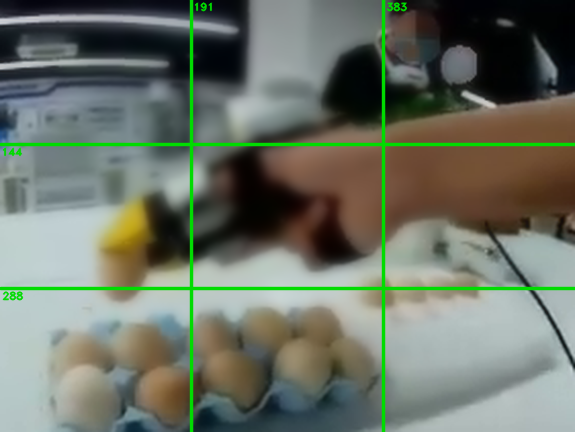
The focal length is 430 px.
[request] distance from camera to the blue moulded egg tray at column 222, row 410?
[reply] roughly 0.25 meters
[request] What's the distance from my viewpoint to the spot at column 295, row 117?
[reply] roughly 0.30 meters
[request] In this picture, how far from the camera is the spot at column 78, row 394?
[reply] roughly 0.21 meters
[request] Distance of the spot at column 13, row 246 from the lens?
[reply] roughly 0.68 meters
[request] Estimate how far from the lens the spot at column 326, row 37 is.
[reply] roughly 3.47 meters
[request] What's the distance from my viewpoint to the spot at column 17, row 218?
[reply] roughly 0.93 meters
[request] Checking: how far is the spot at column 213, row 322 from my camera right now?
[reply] roughly 0.31 meters
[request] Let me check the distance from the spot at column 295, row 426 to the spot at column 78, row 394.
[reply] roughly 0.15 meters
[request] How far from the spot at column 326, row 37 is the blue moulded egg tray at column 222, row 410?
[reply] roughly 3.64 meters
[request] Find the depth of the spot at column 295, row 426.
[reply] roughly 0.28 meters
